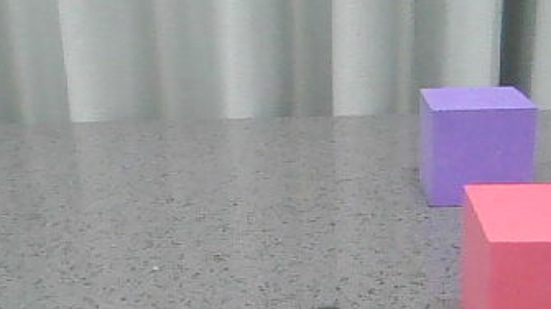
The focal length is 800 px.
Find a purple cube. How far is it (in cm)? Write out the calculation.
Location: (476, 130)
Endpoints: (421, 146), (533, 146)
Span in the image = 533 − 421 = 112 px
Real span ≈ 6.5 cm
Depth = focal length × real span ÷ span in the image = 800 × 6.5 ÷ 112 = 46.4 cm
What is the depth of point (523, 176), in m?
0.478
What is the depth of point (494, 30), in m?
0.690
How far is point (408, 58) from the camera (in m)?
0.716
